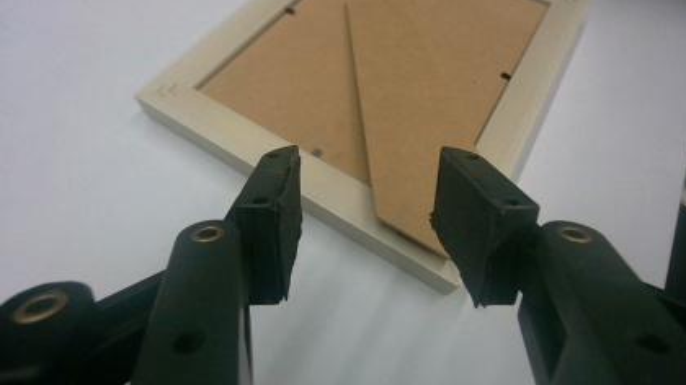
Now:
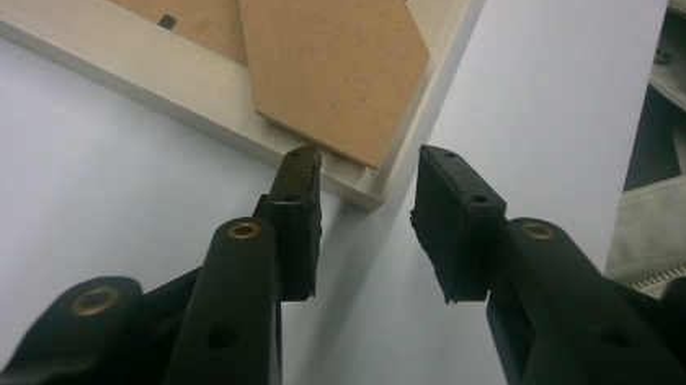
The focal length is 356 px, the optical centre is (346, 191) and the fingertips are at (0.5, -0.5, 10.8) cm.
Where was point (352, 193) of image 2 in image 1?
[436, 278]
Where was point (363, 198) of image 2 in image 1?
[443, 283]
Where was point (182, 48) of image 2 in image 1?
[323, 170]
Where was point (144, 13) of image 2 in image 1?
[303, 146]
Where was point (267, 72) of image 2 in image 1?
[383, 191]
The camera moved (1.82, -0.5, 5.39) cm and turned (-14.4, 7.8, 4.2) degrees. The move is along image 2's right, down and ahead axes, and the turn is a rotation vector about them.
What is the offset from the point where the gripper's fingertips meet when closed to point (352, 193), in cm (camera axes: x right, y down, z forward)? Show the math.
In image 1: (436, 278)
Lens distortion: small
Corrected for the turn = (436, 278) rotated by (14.4, -7.8, -4.2) degrees = (387, 181)
Shift in x = 387 − 352 = 35 px
Pixels from centre = 387 − 346 = 41 px
Depth = (focal length × move right − pixels from centre × move ahead) ÷ shift = (356 × 1.82 − 41 × 5.39) ÷ 35 = (647.92 − 220.99) ÷ 35 = 426.93 ÷ 35 = 12.2 cm
Right of the camera = (x − centre x) × depth ÷ focal length = (352 − 346) × 12.2 ÷ 356 = 0.2 cm
Down from the camera = (y − centre y) × depth ÷ focal length = (193 − 191) × 12.2 ÷ 356 = 0.1 cm
From the fingertips = (right, down, depth) − fingertips = (0.2, 0.1, 12.2) − (0.5, -0.5, 10.8) = (-0.3, 0.6, 1.4) cm
Between the fingers? maybe
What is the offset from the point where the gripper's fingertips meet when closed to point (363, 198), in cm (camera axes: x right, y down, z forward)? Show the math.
In image 1: (443, 283)
Lens distortion: small
Corrected for the turn = (443, 283) rotated by (14.4, -7.8, -4.2) degrees = (393, 185)
Shift in x = 393 − 363 = 30 px
Pixels from centre = 393 − 346 = 47 px
Depth = (focal length × move right − pixels from centre × move ahead) ÷ shift = (356 × 1.82 − 47 × 5.39) ÷ 30 = (647.92 − 253.33) ÷ 30 = 394.59 ÷ 30 = 13.2 cm
Right of the camera = (x − centre x) × depth ÷ focal length = (363 − 346) × 13.2 ÷ 356 = 0.6 cm
Down from the camera = (y − centre y) × depth ÷ focal length = (198 − 191) × 13.2 ÷ 356 = 0.3 cm
From the fingertips = (right, down, depth) − fingertips = (0.6, 0.3, 13.2) − (0.5, -0.5, 10.8) = (0.1, 0.8, 2.4) cm
Between the fingers? no
